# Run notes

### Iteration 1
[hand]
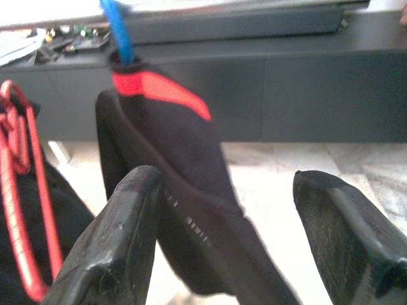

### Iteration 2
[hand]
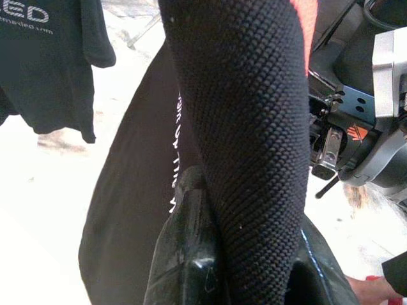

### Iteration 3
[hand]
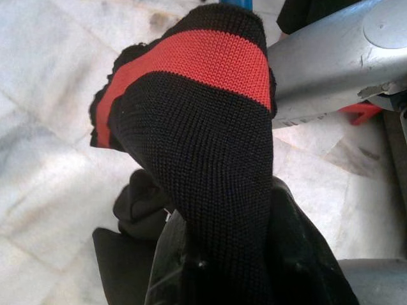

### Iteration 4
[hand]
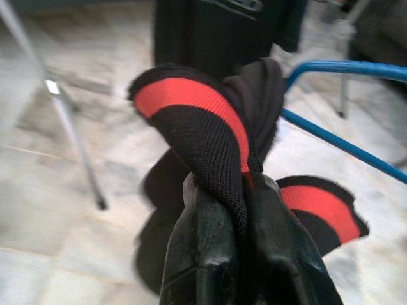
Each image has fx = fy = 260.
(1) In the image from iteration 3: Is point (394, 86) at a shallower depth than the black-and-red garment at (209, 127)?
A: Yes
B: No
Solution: B
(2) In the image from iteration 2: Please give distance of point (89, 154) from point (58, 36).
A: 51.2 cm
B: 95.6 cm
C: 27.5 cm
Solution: A
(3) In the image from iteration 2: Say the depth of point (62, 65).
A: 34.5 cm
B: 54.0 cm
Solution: B
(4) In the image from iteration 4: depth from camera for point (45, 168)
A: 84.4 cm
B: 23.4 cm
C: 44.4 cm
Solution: A
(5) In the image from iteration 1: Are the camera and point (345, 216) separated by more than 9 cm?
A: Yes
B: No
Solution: B
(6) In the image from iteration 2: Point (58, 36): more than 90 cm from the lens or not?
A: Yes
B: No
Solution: B
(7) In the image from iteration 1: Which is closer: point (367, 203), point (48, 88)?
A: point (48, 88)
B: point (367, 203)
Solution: B
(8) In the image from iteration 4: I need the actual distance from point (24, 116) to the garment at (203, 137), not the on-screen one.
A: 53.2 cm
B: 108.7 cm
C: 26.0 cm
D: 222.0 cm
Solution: B
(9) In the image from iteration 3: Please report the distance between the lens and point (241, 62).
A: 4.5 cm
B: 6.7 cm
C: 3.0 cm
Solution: B
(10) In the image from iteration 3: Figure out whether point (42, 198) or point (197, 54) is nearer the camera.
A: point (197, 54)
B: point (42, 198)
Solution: A
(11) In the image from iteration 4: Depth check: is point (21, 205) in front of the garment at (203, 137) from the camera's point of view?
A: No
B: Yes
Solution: A
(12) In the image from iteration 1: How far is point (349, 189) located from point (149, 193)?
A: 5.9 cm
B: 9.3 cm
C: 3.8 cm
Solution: A
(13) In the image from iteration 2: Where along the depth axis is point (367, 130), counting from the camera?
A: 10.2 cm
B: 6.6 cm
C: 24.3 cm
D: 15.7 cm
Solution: D
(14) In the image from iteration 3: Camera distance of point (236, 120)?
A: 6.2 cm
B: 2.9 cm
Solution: A
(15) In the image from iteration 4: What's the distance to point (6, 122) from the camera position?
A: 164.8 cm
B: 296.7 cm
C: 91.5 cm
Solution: C
